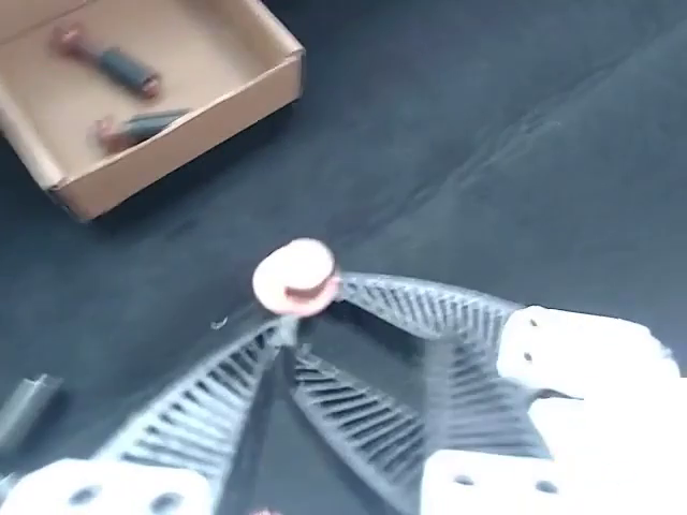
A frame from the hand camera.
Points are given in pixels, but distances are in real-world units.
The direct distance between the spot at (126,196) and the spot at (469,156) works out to 20 cm.
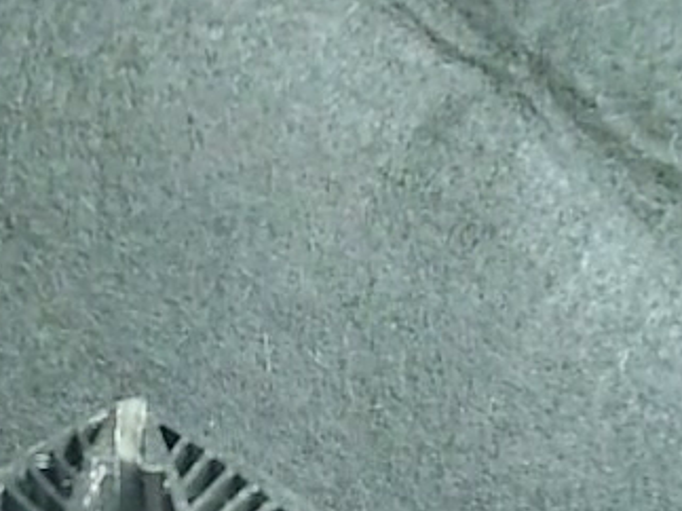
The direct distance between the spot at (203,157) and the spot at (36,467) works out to 5 cm.
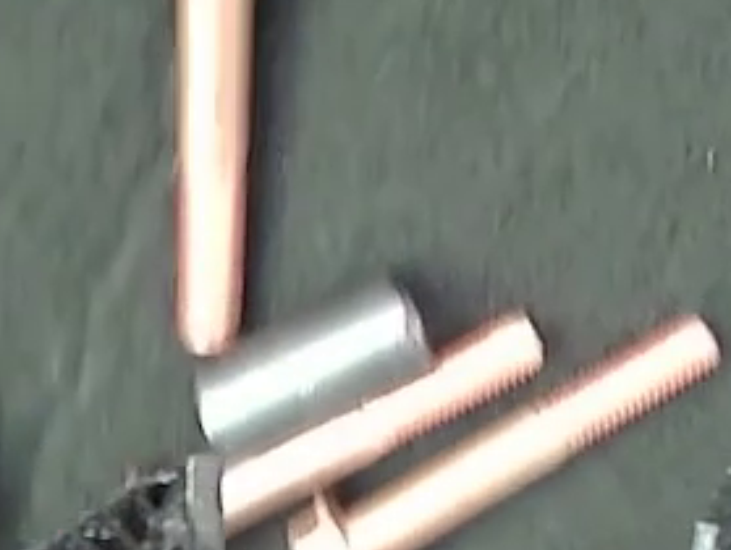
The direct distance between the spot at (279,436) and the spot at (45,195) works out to 5 cm.
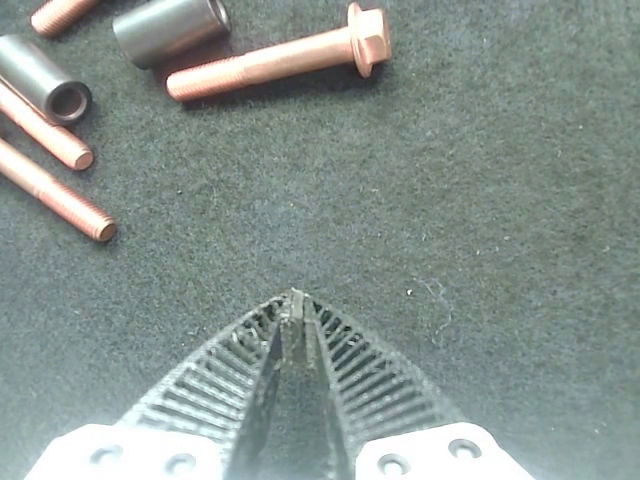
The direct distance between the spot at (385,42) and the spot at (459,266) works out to 7 cm.
